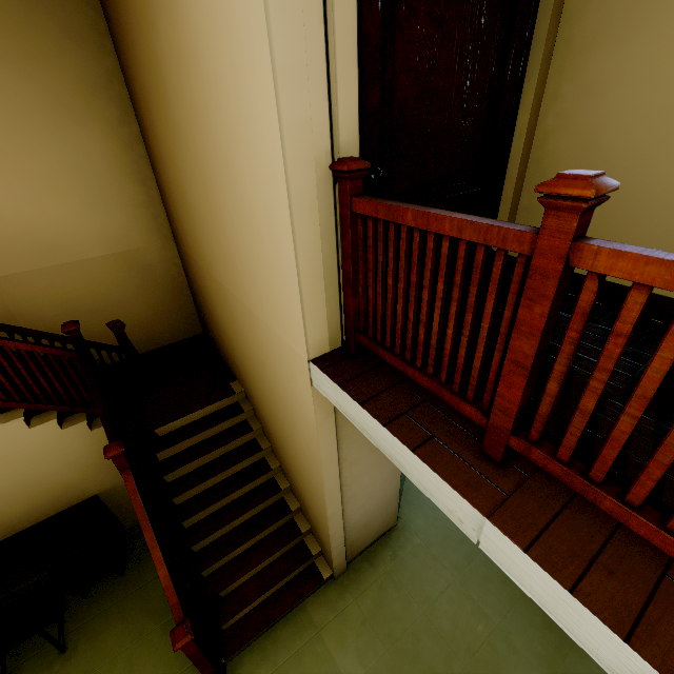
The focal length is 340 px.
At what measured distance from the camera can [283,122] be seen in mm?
1436

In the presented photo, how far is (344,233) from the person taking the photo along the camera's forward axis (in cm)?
174

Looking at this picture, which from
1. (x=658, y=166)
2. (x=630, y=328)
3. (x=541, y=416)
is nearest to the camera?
(x=630, y=328)

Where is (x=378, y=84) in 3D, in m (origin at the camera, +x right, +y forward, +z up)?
(0.21, 1.71, 1.28)

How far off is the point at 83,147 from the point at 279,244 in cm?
346

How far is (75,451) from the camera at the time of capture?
3.52m

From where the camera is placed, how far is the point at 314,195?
1.66m

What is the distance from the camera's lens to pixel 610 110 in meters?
2.09

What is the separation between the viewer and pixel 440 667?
3080mm

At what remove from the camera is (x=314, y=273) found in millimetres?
1849

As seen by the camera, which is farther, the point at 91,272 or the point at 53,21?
the point at 91,272

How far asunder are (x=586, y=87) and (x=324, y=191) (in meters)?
1.91

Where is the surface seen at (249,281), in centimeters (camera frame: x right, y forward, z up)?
(-65, 251, 41)

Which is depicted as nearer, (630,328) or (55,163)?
(630,328)

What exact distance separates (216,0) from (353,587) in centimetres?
477

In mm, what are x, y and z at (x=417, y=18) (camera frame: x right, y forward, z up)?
(410, 1716, 1622)

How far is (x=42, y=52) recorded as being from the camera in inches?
128

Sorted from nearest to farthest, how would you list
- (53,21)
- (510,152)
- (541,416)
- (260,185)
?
(541,416)
(260,185)
(510,152)
(53,21)

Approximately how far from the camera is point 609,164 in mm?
2184

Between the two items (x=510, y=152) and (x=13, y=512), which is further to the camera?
(x=13, y=512)

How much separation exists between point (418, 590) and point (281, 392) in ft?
8.90

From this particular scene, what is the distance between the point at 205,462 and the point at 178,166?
306 cm

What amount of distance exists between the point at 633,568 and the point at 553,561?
0.24 meters
